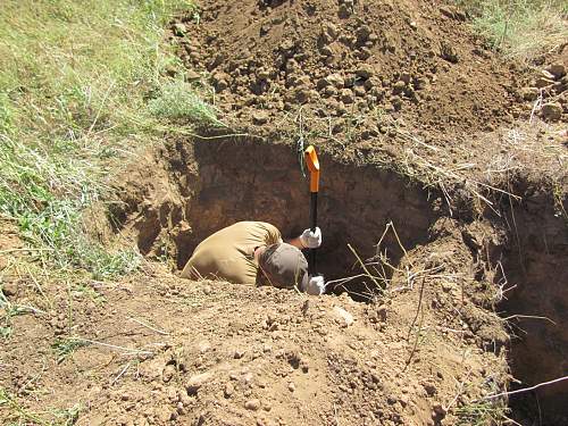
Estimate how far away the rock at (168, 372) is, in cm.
232.2
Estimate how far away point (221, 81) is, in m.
3.93
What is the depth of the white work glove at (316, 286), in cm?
313.5
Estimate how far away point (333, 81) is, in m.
3.72
